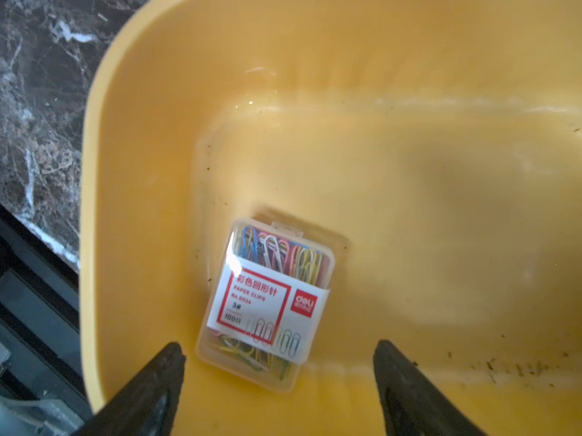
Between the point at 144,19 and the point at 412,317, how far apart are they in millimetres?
168

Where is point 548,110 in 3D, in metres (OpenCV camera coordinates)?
(0.132, -0.052, 0.132)

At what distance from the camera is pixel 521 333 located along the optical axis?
5.32 inches

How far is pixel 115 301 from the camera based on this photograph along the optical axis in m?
0.086

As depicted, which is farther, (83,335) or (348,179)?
(348,179)

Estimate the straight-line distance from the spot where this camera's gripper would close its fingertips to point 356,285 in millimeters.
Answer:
60

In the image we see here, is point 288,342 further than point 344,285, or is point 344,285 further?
point 344,285

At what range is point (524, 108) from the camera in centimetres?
13.2

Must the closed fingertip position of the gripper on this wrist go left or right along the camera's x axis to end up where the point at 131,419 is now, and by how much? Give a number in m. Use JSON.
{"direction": "left", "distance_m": 0.038}

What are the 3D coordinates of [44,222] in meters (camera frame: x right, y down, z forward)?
(-0.155, 0.003, 0.145)

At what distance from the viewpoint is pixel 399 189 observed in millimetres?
135

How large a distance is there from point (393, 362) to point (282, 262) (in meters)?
0.055

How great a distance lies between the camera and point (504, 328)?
13.5 cm

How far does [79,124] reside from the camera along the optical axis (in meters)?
0.143

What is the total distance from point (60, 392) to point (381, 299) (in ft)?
0.676

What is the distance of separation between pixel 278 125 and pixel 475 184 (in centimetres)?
10.9

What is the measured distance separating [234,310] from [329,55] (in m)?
0.116

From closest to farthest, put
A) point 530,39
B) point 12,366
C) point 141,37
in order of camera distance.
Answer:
1. point 141,37
2. point 530,39
3. point 12,366

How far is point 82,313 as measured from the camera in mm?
78

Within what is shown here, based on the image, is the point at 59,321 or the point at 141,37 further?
the point at 59,321

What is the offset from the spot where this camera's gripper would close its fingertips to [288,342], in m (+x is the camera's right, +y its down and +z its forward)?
(0.003, 0.004, 0.019)

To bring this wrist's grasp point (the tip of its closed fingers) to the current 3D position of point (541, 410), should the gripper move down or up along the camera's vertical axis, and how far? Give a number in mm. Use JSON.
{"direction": "down", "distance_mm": 38}

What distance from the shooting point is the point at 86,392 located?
148mm

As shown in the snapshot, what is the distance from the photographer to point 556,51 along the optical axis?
103 millimetres

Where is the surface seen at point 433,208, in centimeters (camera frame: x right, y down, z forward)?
(7.6, -0.5, 13.5)

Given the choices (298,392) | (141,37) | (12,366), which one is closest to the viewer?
(141,37)
